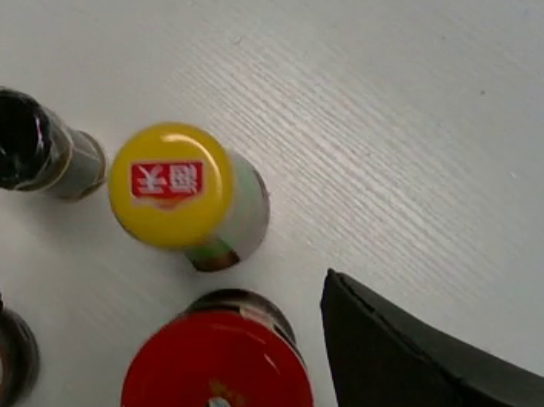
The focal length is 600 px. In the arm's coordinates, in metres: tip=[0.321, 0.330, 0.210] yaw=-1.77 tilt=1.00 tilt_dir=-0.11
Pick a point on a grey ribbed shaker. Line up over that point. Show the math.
Grey ribbed shaker: at (8, 140)
Going straight down, the gripper lands at: (220, 284)
Gap right in the picture ≈ -0.079 m
Gap up in the picture ≈ 0.058 m
Picture right, in the arm's axes = (cos(yaw), sin(yaw)) = (cos(-1.77), sin(-1.77)) = (-0.198, -0.980)
Picture up, in the arm's axes = (-sin(yaw), cos(yaw)) = (0.980, -0.198)
Move = gap right * picture right + gap up * picture up = -0.079 * (-0.198, -0.980) + 0.058 * (0.980, -0.198) = (0.072, 0.066) m
New position = tip + move = (0.321, 0.330) + (0.072, 0.066) = (0.393, 0.396) m
Length of the move = sqrt(0.072^2 + 0.066^2) = 0.098 m
Lined up already (within 0.02 m)? 0.098 >= 0.02, so no
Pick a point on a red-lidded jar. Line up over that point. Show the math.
Red-lidded jar: at (215, 406)
Going straight down, the gripper lands at: (220, 284)
Gap right in the picture ≈ 0.009 m
Gap up in the picture ≈ -0.040 m
Picture right, in the arm's axes = (cos(yaw), sin(yaw)) = (cos(-1.77), sin(-1.77)) = (-0.198, -0.980)
Picture up, in the arm's axes = (-sin(yaw), cos(yaw)) = (0.980, -0.198)
Move = gap right * picture right + gap up * picture up = 0.009 * (-0.198, -0.980) + (-0.040) * (0.980, -0.198) = (-0.041, -0.001) m
New position = tip + move = (0.321, 0.330) + (-0.041, -0.001) = (0.280, 0.329) m
Length of the move = sqrt((-0.041)^2 + (-0.001)^2) = 0.041 m
Lined up already (within 0.02 m)? 0.041 >= 0.02, so no
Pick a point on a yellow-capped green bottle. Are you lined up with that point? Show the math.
Yellow-capped green bottle: at (171, 185)
Going straight down, the gripper lands at: (220, 284)
Gap right in the picture ≈ 0.002 m
Gap up in the picture ≈ 0.025 m
Picture right, in the arm's axes = (cos(yaw), sin(yaw)) = (cos(-1.77), sin(-1.77)) = (-0.198, -0.980)
Picture up, in the arm's axes = (-sin(yaw), cos(yaw)) = (0.980, -0.198)
Move = gap right * picture right + gap up * picture up = 0.002 * (-0.198, -0.980) + 0.025 * (0.980, -0.198) = (0.024, -0.007) m
New position = tip + move = (0.321, 0.330) + (0.024, -0.007) = (0.345, 0.323) m
Length of the move = sqrt(0.024^2 + (-0.007)^2) = 0.025 m
Lined up (within 0.02 m)? 0.025 >= 0.02, so no
